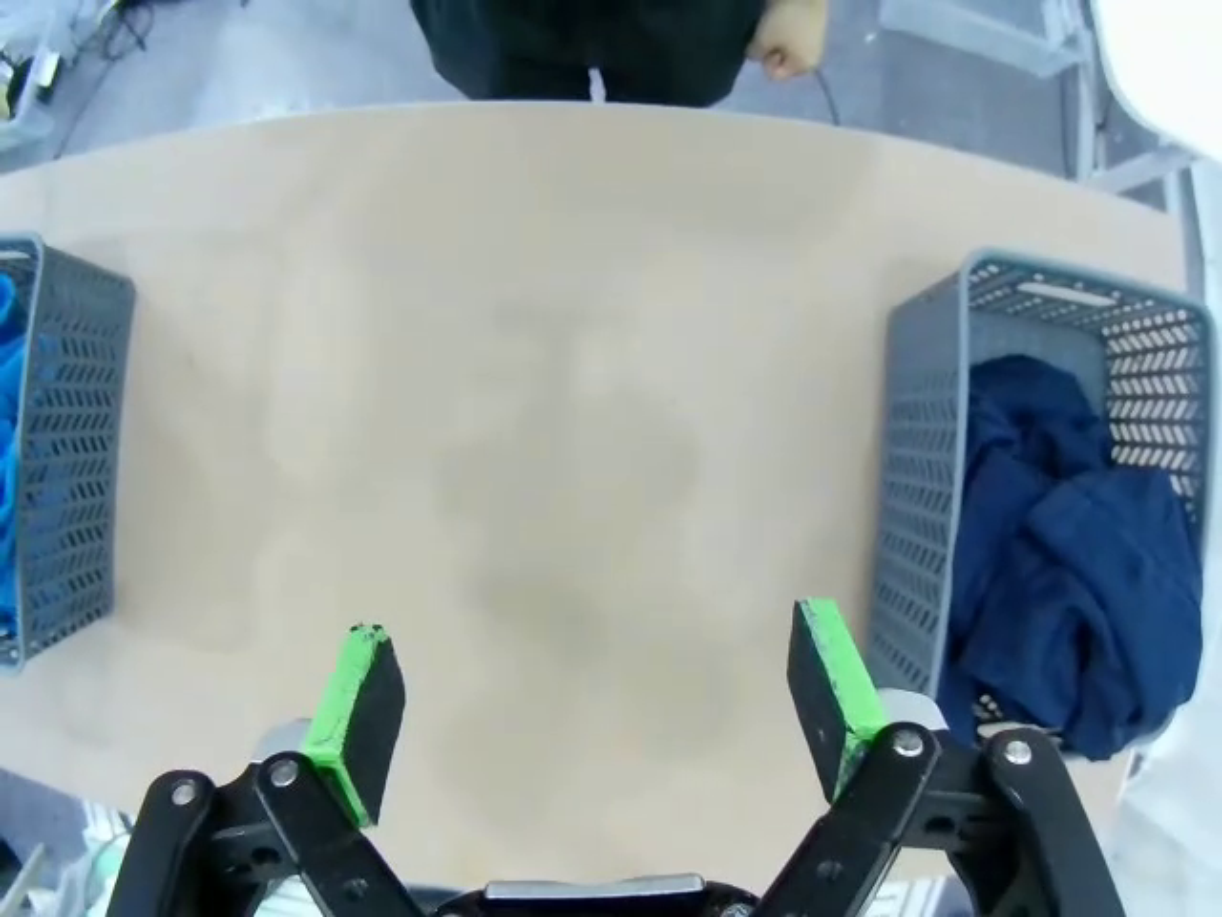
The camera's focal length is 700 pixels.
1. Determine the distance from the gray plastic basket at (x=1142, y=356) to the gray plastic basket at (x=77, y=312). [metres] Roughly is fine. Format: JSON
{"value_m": 0.78}
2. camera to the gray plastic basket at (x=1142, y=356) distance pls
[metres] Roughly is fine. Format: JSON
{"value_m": 0.41}
